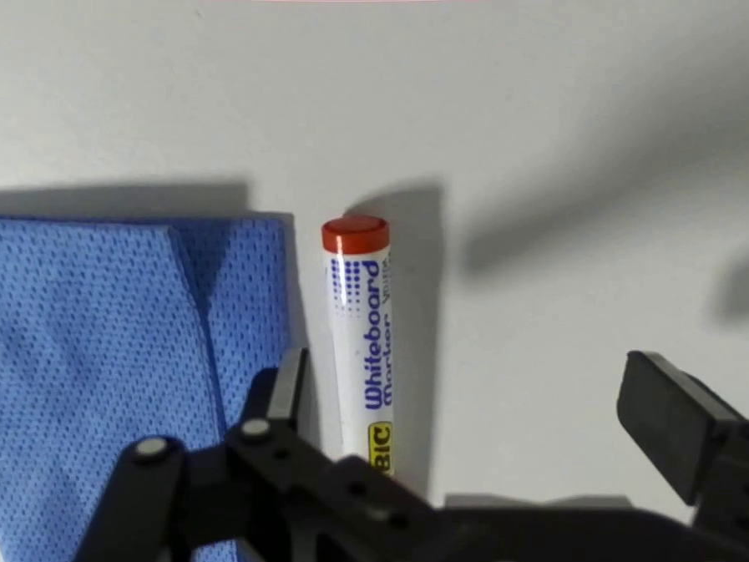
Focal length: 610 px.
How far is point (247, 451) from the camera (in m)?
0.11
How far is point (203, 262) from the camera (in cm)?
19.6
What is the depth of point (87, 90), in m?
0.18
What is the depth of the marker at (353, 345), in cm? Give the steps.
Real size ≈ 1.8 cm
Opposite edges: (333, 346), (391, 344)
Size in pixels = √((391 - 333)² + (346 - 344)²) = 58 px
Distance = focal length · real size / size in pixels = 610 · 1.8 / 58 = 18.9 cm
